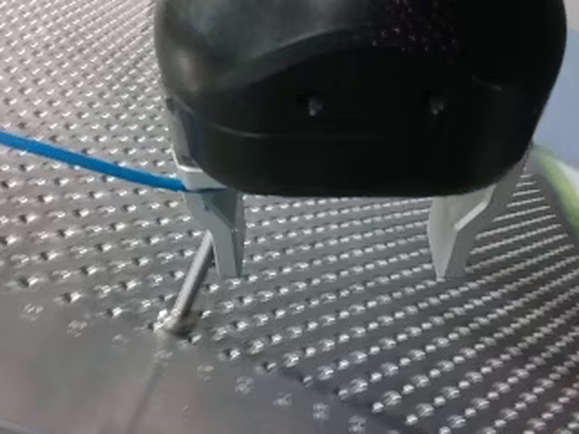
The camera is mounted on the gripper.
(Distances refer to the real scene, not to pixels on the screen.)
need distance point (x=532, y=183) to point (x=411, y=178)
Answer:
65.6 cm
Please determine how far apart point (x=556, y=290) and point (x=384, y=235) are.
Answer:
17.3 cm
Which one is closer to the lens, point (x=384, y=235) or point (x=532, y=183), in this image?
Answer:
point (x=384, y=235)
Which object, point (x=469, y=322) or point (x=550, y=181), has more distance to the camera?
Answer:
point (x=550, y=181)
